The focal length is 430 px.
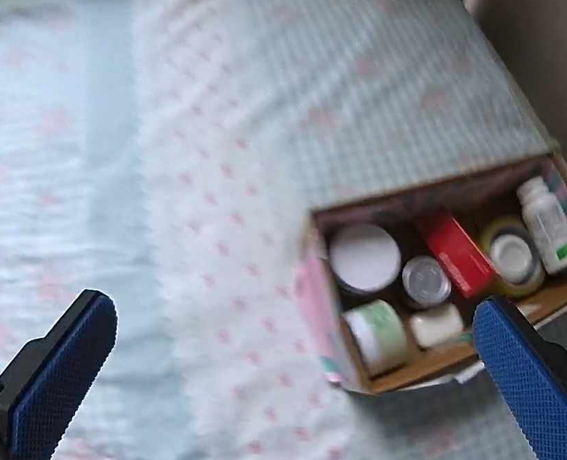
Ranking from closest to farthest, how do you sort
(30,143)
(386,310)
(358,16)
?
(386,310), (30,143), (358,16)

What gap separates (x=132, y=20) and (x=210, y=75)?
17.1 cm

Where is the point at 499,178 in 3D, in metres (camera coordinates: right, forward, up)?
(0.243, 0.433, 0.052)

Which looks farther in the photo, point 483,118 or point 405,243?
point 483,118

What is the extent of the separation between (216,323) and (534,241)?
0.371 m

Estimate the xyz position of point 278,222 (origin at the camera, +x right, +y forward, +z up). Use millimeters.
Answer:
(-5, 479, 9)

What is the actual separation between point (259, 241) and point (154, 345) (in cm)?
16.2

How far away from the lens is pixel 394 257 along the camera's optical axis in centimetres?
41.5

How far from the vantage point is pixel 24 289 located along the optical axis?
1.370 feet

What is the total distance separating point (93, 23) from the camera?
0.550 meters

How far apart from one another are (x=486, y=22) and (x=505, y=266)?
690 mm

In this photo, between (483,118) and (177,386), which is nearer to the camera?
(177,386)

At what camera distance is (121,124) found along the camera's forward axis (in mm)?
501

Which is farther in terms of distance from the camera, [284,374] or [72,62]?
[72,62]

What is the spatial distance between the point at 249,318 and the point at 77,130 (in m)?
0.320

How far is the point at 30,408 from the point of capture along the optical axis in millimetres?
71

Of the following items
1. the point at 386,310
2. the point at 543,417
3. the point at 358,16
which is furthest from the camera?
the point at 358,16

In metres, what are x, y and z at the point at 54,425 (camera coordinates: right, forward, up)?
(-0.052, 0.079, -0.046)

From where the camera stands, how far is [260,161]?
502 mm

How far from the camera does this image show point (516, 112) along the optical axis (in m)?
0.562

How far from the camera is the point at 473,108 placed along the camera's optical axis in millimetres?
561

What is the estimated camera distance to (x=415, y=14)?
0.621 metres

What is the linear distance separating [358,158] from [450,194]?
0.130 meters
